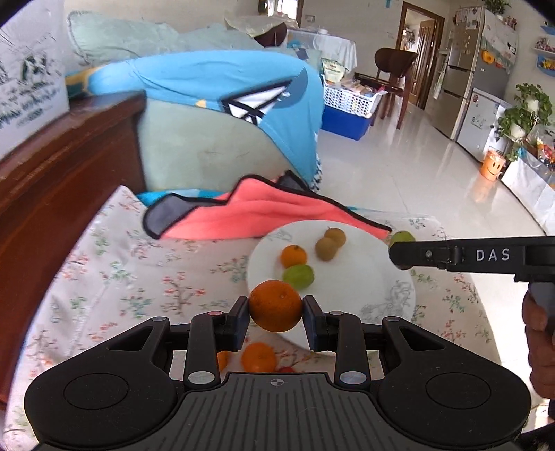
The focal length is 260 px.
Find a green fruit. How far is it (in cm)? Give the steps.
Location: (299, 276)
Edge pixels: (288, 268), (311, 283)
Size in pixels = √((311 - 288)² + (283 - 268)²) = 27 px
Real size ≈ 3.1 cm
Distance = focal length × real size / size in pixels = 260 × 3.1 / 27 = 29.9 cm
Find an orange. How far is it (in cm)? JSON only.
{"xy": [274, 303], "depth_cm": 13.6}
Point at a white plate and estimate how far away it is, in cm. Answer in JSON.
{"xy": [361, 282], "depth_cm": 30.6}
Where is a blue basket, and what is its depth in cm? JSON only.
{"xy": [336, 121], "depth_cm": 164.5}
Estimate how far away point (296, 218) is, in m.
0.38
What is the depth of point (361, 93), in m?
1.44
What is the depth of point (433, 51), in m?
2.90
